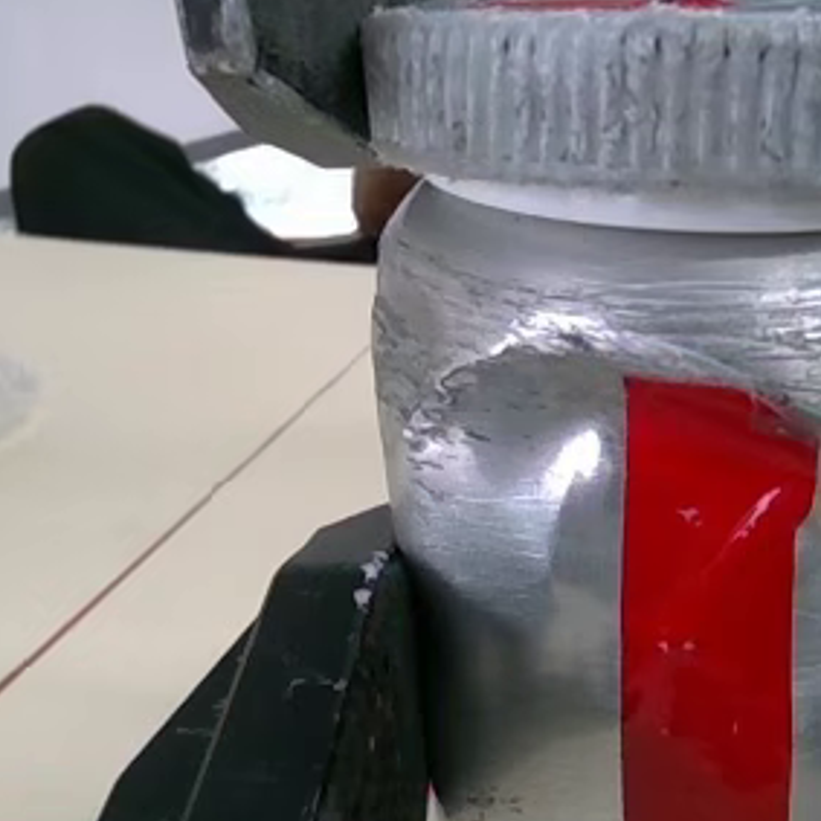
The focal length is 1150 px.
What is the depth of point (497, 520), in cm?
7.5
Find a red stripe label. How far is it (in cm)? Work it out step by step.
Location: (720, 477)
Edges: (622, 755), (791, 760)
Apparent span = √((791 − 622)² + (760 − 755)²) = 169 px
True span ≈ 1.1 cm
Depth = focal length × true span ÷ apparent span = 1150 × 1.1 ÷ 169 = 7.5 cm
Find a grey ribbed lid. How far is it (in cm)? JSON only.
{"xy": [752, 79], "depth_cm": 6.0}
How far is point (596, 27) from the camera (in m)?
0.061
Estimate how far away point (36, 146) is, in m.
0.811
